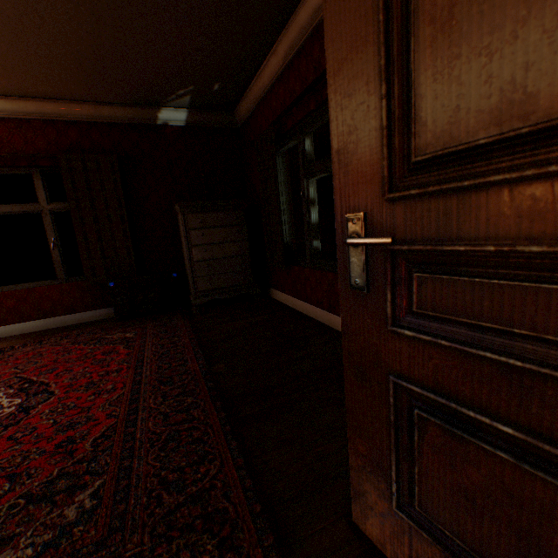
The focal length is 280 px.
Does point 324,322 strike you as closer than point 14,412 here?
No

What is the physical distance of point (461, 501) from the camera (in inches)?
27.9

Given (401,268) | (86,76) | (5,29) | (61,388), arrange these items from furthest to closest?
(86,76), (5,29), (61,388), (401,268)

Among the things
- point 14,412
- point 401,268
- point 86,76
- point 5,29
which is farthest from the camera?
point 86,76

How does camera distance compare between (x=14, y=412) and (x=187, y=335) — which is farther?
(x=187, y=335)

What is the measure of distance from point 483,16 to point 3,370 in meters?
4.17

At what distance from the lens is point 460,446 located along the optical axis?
68 centimetres

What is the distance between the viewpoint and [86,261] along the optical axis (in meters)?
4.25

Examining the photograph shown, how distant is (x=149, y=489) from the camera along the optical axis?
1312mm

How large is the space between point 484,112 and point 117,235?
481cm

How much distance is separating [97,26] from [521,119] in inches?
146

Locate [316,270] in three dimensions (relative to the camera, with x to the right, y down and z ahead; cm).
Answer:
(44, -10, 335)

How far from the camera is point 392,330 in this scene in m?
0.78

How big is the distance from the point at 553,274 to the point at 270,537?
1239 mm

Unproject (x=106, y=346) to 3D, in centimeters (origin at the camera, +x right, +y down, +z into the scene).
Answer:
(-199, 78, 322)

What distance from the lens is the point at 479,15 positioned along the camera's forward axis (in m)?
0.51

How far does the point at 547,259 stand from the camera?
0.50 meters

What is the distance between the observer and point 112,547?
1.06 metres

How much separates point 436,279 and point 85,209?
4892mm

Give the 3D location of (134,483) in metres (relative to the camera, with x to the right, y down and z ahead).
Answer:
(-0.70, 0.99, 1.35)

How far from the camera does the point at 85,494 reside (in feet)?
4.31

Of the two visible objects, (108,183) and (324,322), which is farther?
(108,183)

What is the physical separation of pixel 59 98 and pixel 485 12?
5.18 meters
